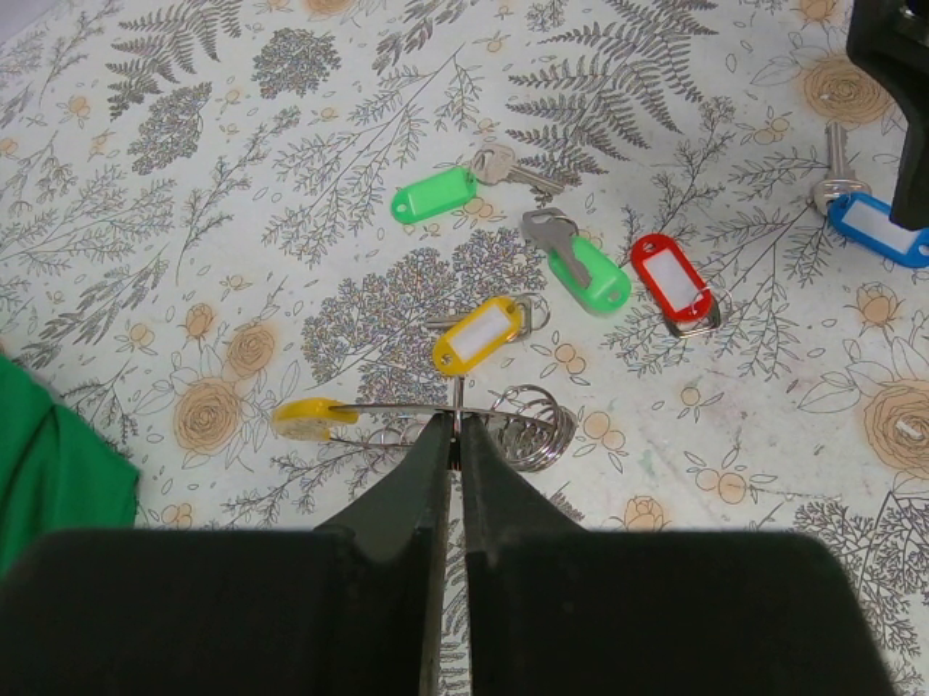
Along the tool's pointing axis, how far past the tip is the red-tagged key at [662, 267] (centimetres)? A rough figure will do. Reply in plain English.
The approach depth from the fingertips to the red-tagged key at [662, 267] is about 12 centimetres.
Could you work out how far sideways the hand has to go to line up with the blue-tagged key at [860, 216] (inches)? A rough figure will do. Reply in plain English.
To be in line with the blue-tagged key at [860, 216], the fingertips should slide 7 inches to the right.
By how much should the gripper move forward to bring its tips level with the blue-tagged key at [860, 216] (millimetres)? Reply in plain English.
Along where the gripper points, the separation between its tips and the blue-tagged key at [860, 216] is 130 millimetres.
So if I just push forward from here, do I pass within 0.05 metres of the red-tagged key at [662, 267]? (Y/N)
N
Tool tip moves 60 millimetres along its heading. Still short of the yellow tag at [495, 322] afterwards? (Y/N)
Y
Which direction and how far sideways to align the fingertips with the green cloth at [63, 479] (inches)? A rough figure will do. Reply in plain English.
Lining my fingers up with the green cloth at [63, 479] takes a sideways move of 8 inches to the left.
